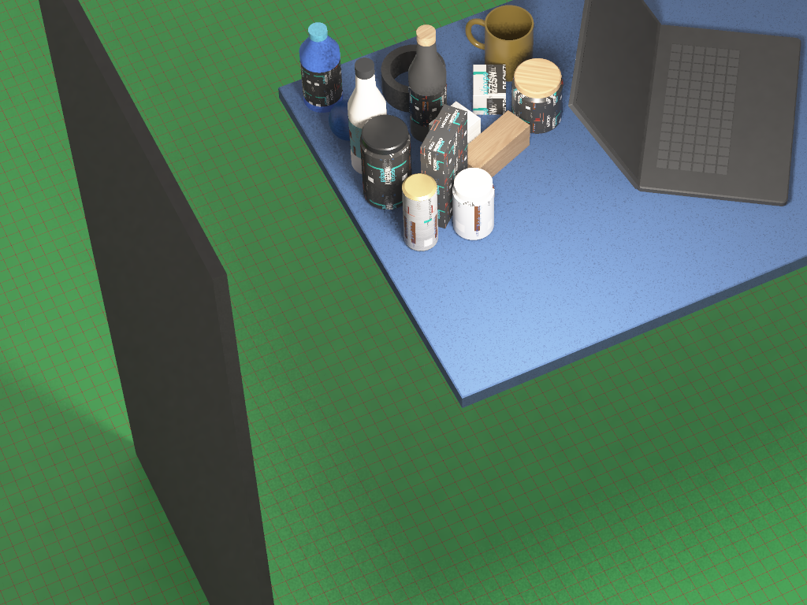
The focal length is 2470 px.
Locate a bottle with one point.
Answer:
[425,83]

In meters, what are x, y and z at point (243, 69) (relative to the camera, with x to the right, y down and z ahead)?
(-0.339, -0.494, 5.232)

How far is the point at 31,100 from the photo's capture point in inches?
204.63

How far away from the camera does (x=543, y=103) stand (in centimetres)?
389.4

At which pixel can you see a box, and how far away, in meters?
(489, 89), 3.955 meters

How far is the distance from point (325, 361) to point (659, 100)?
1077 millimetres

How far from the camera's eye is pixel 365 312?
4851mm

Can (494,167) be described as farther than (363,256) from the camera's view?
No

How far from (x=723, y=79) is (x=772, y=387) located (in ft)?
2.988

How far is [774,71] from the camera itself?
4009mm

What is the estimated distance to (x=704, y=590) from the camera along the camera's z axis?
4466mm

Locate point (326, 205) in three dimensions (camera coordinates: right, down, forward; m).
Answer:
(-0.156, -0.196, 5.010)

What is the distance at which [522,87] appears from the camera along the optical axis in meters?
3.885

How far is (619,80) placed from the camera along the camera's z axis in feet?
12.784

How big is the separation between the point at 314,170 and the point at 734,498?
1.128 metres

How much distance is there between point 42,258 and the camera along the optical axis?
495.1cm

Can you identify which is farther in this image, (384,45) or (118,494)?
(384,45)

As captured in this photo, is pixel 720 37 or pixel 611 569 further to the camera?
pixel 611 569

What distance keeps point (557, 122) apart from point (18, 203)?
1497 millimetres
